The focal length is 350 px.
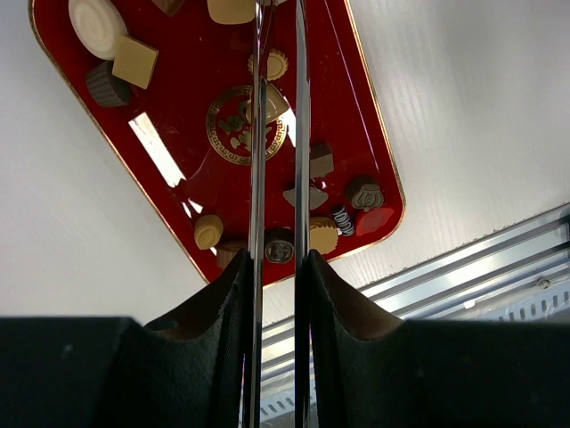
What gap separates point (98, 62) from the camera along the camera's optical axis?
21.2 cm

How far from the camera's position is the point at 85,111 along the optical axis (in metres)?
0.228

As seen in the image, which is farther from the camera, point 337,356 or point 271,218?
point 271,218

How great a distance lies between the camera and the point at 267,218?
275mm

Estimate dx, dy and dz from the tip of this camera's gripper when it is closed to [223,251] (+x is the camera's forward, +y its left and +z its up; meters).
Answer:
(0.116, 0.044, -0.009)

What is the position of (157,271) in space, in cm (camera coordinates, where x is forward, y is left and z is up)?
(29.5, 10.9, -4.7)

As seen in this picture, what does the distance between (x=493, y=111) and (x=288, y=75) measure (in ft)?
0.500

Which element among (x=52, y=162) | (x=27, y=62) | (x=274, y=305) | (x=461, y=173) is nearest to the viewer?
(x=27, y=62)

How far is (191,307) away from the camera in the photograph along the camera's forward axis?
8.6cm

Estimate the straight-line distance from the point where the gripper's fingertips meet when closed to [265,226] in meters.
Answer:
0.129

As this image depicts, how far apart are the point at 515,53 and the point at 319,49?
0.134 metres

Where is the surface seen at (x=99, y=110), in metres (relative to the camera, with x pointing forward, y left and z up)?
(0.214, 0.115, 0.065)

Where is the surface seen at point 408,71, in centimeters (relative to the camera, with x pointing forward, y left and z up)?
(23.3, -8.2, 9.7)

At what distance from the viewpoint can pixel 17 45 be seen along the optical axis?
20.7 cm

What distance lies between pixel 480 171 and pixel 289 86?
16.5cm

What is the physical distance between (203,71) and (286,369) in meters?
0.296

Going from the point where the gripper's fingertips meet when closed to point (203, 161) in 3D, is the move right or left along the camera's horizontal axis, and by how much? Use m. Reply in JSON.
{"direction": "left", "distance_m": 0.055}

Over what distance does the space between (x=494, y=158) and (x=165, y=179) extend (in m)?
0.251

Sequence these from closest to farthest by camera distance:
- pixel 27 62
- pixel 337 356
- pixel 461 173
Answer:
pixel 337 356, pixel 27 62, pixel 461 173

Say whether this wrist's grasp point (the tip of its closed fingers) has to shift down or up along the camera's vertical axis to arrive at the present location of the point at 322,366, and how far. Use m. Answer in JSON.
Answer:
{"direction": "down", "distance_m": 0.018}

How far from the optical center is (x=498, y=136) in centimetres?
26.1

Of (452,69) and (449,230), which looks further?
(449,230)

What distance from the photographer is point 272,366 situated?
362 mm

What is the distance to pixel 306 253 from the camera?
0.139m

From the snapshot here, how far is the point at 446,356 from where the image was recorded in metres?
0.032
